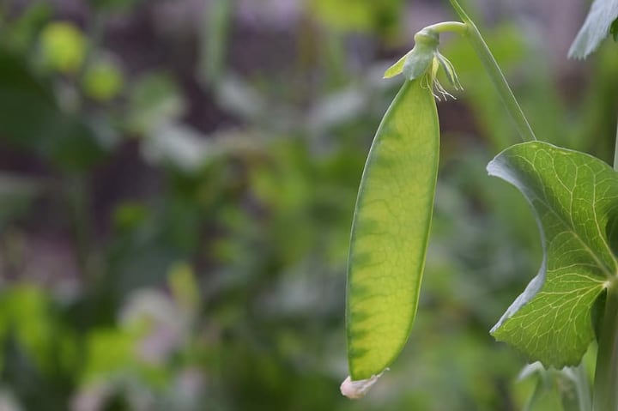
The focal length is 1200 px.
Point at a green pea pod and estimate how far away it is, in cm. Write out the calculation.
Pixel: (390, 231)
Edges: (362, 393), (421, 76)
Size in pixels = sqrt((421 - 362)**2 + (393 - 76)**2) = 322 px
Physical size ~ 6.6 cm
Depth = focal length * physical size / size in pixels = 1200 * 6.6 / 322 = 24.6 cm
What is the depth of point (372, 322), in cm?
24.7
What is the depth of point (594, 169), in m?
0.25
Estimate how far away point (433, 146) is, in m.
0.25
